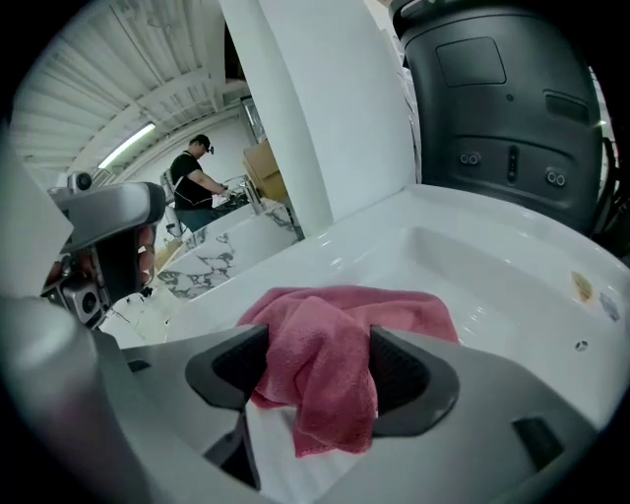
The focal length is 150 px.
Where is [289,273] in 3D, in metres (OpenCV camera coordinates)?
(-0.034, 0.027, 0.184)

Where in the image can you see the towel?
(324,345)

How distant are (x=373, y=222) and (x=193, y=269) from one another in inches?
18.79

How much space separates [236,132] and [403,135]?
3.43 meters

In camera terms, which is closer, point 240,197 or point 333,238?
point 333,238

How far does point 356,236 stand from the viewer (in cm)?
20.1

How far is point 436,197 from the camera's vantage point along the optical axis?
0.676 feet

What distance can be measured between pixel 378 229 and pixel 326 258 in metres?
0.09

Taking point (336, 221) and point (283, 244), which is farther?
point (283, 244)

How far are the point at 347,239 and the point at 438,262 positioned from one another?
0.436 feet

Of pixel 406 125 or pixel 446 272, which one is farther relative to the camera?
pixel 406 125

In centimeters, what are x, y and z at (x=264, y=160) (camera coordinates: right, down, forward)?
(-40.6, -70.3, 100.2)

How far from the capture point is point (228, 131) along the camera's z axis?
7.157 feet

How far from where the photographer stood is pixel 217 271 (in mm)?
396

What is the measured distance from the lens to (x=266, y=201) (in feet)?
1.94

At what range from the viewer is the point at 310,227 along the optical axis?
1.173 ft

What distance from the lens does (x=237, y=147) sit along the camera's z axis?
2.38 metres

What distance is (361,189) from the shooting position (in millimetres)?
226
